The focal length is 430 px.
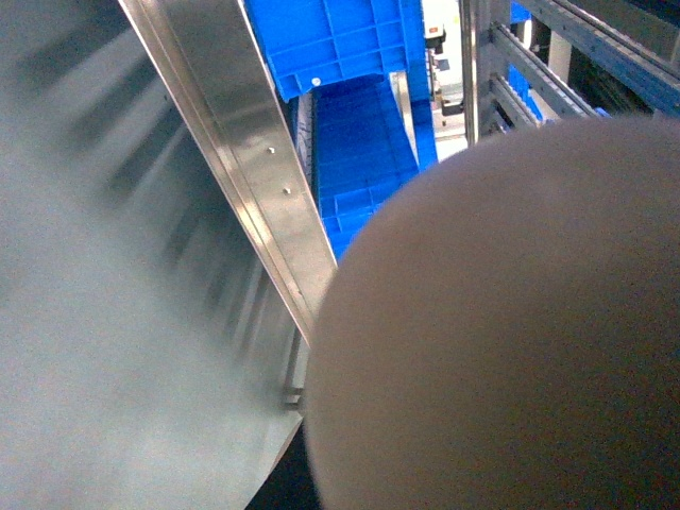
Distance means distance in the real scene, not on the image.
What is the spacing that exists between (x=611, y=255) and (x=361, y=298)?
0.039 metres

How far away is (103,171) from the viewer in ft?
2.295

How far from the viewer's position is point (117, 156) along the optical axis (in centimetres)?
72.7

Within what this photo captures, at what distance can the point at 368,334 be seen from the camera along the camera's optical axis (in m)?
0.072

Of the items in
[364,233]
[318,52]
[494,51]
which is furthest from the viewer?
[494,51]

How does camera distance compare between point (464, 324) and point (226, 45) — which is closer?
point (464, 324)

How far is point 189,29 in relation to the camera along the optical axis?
39.2cm

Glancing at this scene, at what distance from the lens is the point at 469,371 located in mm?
62

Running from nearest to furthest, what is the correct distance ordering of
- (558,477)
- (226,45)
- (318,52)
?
1. (558,477)
2. (226,45)
3. (318,52)

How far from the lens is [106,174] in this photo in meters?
0.706

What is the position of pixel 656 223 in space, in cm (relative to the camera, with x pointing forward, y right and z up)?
(6.1, 4.4, 0.6)

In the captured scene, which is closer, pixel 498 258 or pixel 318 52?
pixel 498 258

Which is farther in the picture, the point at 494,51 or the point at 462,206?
the point at 494,51

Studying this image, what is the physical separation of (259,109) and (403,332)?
43.1 centimetres

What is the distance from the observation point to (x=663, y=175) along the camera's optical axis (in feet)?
0.214

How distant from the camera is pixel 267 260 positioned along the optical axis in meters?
0.597

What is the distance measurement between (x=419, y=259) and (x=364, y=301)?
0.040ft

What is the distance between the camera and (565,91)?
856 mm

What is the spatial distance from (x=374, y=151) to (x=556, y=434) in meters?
0.715

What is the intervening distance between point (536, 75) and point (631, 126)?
1067 mm

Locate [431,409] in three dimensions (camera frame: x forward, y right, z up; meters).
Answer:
(0.064, 0.012, -0.022)

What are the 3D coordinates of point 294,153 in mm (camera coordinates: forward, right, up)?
(485, -63, 127)

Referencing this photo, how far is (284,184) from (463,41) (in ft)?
2.648
